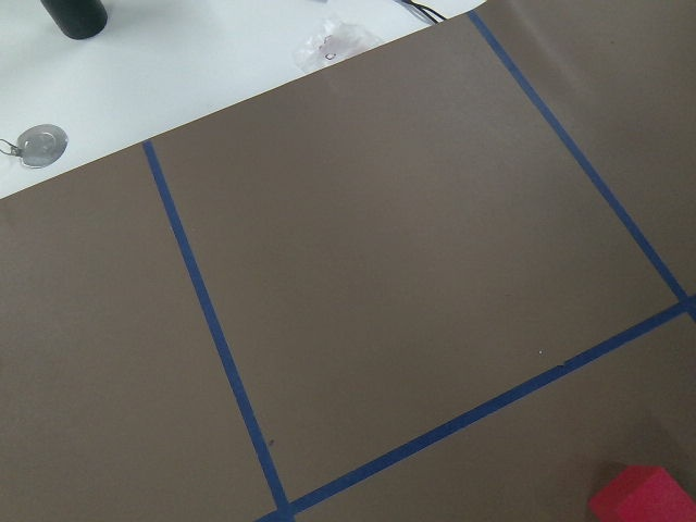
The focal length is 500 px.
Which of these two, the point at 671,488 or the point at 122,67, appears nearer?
the point at 671,488

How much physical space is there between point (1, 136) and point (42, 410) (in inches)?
16.04

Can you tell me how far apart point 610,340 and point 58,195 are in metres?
0.567

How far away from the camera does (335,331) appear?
46.9 centimetres

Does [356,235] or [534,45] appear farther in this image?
[534,45]

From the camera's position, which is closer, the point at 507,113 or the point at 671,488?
the point at 671,488

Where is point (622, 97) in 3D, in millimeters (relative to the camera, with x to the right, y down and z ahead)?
(298, -180, 546)

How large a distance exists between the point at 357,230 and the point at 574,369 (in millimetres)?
238

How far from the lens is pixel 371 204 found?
0.513 metres

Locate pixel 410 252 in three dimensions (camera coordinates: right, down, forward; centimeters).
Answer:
(6.1, -1.0, 49.4)

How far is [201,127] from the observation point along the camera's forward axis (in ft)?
1.817

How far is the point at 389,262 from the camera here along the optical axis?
19.32 inches

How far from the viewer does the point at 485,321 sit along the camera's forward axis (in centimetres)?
46.7

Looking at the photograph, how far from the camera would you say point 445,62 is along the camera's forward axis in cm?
57.2

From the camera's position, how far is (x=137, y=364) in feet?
1.526

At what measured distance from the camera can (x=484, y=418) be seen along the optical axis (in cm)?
43.8

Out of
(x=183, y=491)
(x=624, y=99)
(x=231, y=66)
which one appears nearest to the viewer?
(x=183, y=491)

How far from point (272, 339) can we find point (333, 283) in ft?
0.257

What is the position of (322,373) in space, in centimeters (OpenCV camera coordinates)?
(-2.3, 10.0, 45.6)

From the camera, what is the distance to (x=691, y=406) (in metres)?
0.434

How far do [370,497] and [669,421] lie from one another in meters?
0.264

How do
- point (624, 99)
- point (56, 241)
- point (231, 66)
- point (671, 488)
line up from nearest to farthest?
point (671, 488) < point (56, 241) < point (624, 99) < point (231, 66)

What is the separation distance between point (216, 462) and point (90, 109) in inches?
19.74
